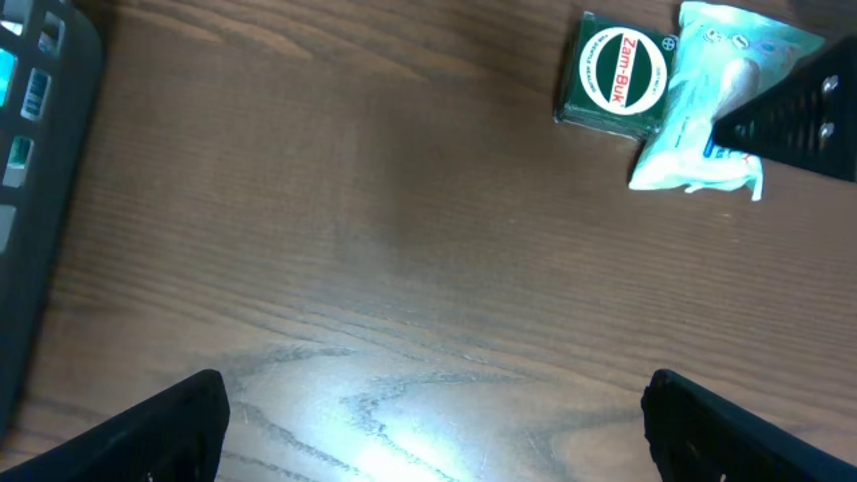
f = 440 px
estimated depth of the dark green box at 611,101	265 mm.
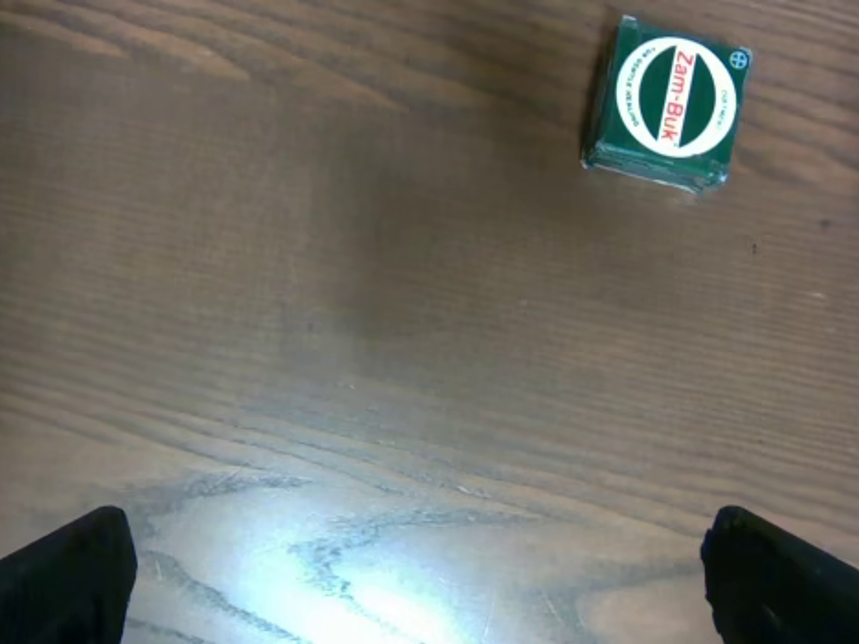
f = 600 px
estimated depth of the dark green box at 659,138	265 mm.
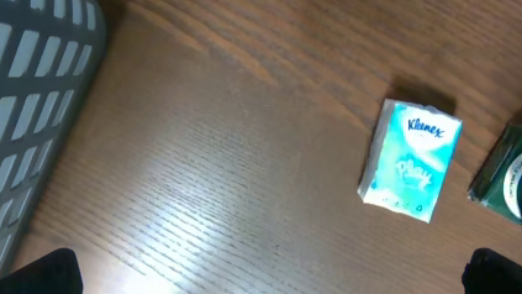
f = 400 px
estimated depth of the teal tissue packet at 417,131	274 mm.
